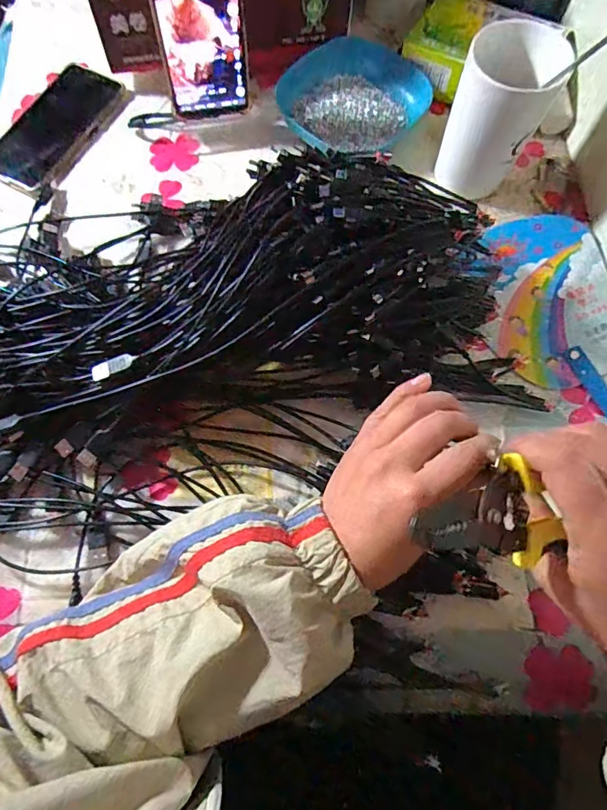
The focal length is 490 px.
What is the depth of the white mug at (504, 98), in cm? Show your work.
Opposite edges: (536, 20), (468, 200)
Real size ~ 16.8 cm
Apparent size = sqrt((536 - 468)**2 + (200 - 20)**2) = 192 px
Depth = focal length * real size / apparent size = 490 * 16.8 / 192 = 42.9 cm
